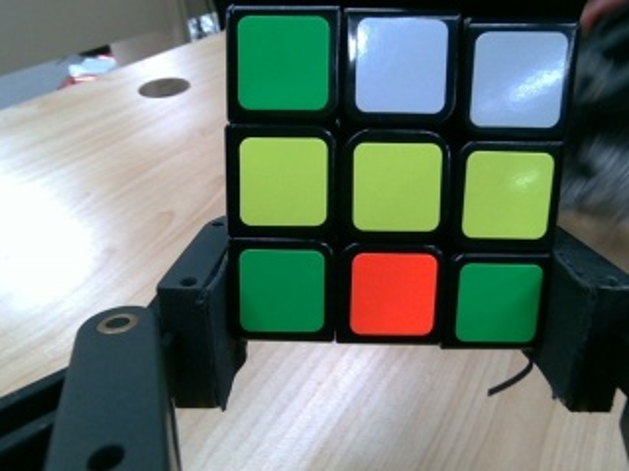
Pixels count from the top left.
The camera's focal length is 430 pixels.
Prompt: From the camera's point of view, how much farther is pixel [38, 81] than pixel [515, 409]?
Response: Measured from the camera, pixel [38, 81] sits behind pixel [515, 409] by 1280 millimetres.

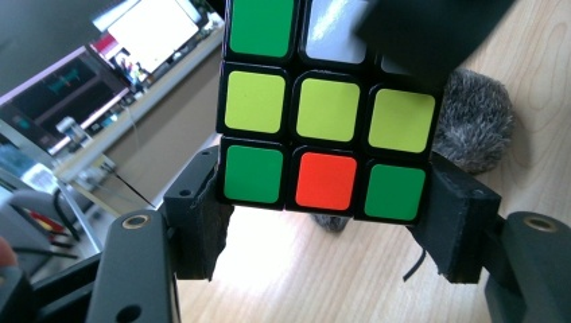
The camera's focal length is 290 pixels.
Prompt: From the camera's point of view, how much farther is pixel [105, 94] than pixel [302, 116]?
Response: Measured from the camera, pixel [105, 94] sits behind pixel [302, 116] by 1731 millimetres.

